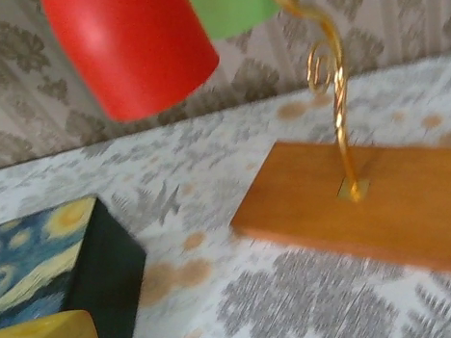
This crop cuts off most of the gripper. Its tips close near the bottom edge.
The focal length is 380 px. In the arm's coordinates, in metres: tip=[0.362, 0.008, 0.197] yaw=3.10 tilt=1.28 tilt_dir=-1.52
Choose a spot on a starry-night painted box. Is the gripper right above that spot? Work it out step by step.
Starry-night painted box: pixel (66, 256)
Going straight down, the gripper lands: below the image
Gap right in the image ≈ -0.203 m
Gap up in the image ≈ 0.132 m
Image right, in the arm's axes = (cos(yaw), sin(yaw)) = (cos(3.10), sin(3.10)) = (-0.999, 0.042)
Image up, in the arm's axes = (-sin(yaw), cos(yaw)) = (-0.042, -0.999)
Move = gap right * image right + gap up * image up = -0.203 * (-0.999, 0.042) + 0.132 * (-0.042, -0.999) = (0.197, -0.140) m
Goal = tip + move = (0.362, 0.008) + (0.197, -0.140) = (0.559, -0.132) m
Length of the move = sqrt(0.197^2 + (-0.140)^2) = 0.242 m
Lined up (within 0.02 m)? 0.242 >= 0.02, so no
